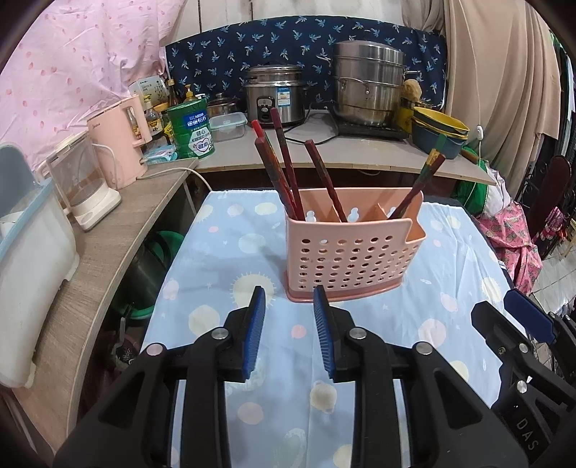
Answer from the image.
[INFO] camera-to-point at (476, 201) distance: 69 centimeters
[INFO] farther item, the point at (289, 294) vs the point at (283, 211): The point at (283, 211)
[INFO] the point at (208, 228) range from camera: 42 centimeters
[INFO] distance camera to the point at (331, 387): 22 centimeters
[INFO] the point at (249, 110) z distance from camera: 77 centimeters
[INFO] estimated depth of the point at (324, 372): 23 centimeters
